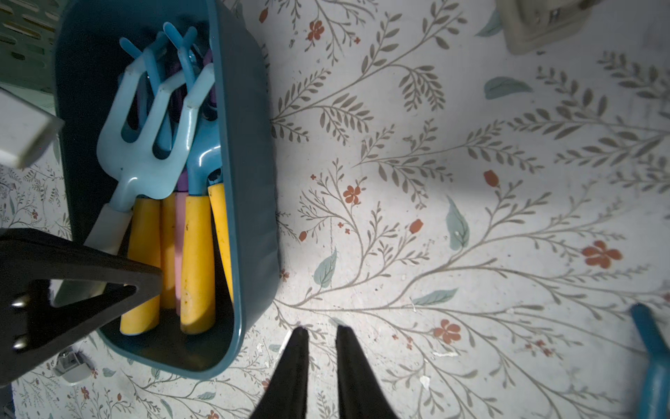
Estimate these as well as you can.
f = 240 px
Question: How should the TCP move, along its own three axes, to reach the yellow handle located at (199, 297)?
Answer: The fingertips will meet the yellow handle located at (199, 297) after a gripper-frame move of 99 mm to the left, 54 mm down and 71 mm forward.

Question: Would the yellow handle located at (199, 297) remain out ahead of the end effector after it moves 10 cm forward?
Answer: No

